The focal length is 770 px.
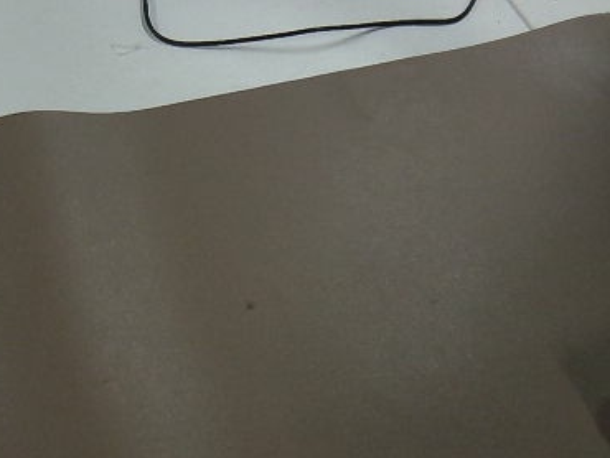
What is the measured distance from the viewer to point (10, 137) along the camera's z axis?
13.16 inches

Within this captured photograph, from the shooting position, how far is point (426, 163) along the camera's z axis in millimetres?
346

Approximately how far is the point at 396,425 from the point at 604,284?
0.356 feet

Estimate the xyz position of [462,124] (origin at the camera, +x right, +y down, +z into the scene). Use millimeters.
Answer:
(73, -48, 362)

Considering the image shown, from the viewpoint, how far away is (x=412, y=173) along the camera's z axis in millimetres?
342

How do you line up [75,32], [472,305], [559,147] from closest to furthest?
[472,305]
[559,147]
[75,32]

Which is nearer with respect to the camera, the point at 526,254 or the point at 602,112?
the point at 526,254

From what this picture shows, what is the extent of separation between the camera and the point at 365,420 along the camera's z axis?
0.268 m

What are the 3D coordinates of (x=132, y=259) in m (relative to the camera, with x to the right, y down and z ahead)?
(-0.069, 0.012, 0.302)

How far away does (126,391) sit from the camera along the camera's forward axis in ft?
0.877

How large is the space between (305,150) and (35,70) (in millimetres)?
266

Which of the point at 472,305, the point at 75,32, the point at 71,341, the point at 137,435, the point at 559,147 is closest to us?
the point at 137,435

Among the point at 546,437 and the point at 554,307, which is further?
the point at 554,307

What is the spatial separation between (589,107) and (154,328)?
23.1 cm

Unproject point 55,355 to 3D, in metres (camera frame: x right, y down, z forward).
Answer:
(-0.091, 0.046, 0.274)

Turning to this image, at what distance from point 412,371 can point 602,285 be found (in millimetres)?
89

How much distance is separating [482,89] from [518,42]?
0.042 m

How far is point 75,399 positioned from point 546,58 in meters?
0.280

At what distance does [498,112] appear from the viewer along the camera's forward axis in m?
0.369

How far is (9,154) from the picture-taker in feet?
1.082

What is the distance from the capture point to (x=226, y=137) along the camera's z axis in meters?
0.347

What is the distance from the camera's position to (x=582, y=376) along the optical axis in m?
0.285
